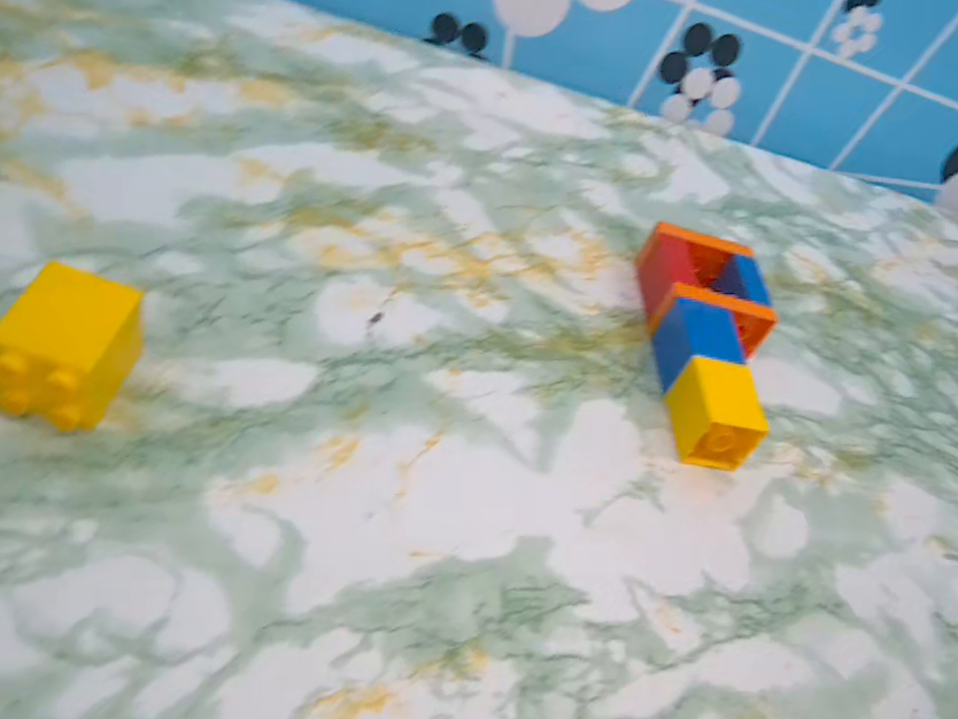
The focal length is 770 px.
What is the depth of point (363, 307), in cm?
36.3
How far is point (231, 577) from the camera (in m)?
0.262
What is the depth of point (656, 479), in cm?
36.3
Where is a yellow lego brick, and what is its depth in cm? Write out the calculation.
Location: (66, 340)
Opposite edges: (39, 412), (90, 273)
Size in the image = sqrt((90 - 39)^2 + (412 - 273)^2) = 148 px
Actual size: about 4.9 cm
Distance from the camera = focal length * actual size / size in the image = 770 * 4.9 / 148 = 25.5 cm
